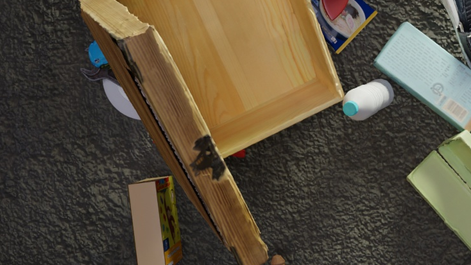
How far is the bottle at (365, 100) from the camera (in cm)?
82.3
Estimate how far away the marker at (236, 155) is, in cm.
89.4
